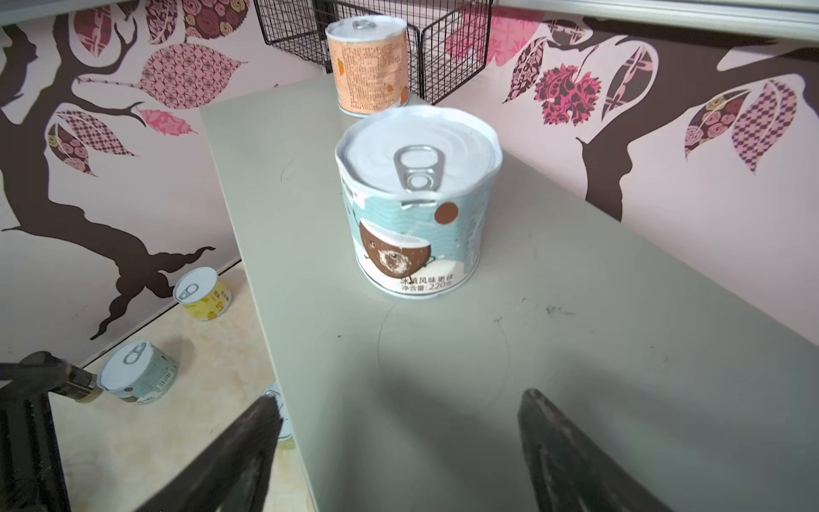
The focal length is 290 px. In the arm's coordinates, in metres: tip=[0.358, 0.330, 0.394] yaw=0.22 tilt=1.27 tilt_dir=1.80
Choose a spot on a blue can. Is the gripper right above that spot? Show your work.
Blue can: at (416, 199)
Spot straight below the gripper: (397, 430)
Error right in the image ≈ 0.010 m
Error up in the image ≈ 0.057 m
Image right, in the arm's axes = (cos(yaw), sin(yaw)) = (cos(0.22), sin(0.22)) = (0.976, 0.218)
Image up, in the arm's axes = (-sin(yaw), cos(yaw)) = (-0.218, 0.976)
Move = error right × image right + error up × image up = 0.010 × (0.976, 0.218) + 0.057 × (-0.218, 0.976) = (-0.003, 0.058) m
Target = tip + move = (0.358, 0.330) + (-0.003, 0.058) = (0.355, 0.388) m
Length of the move = √((-0.003)² + 0.058²) = 0.058 m
Lined up (within 0.02 m)? 0.058 ≥ 0.02, so no
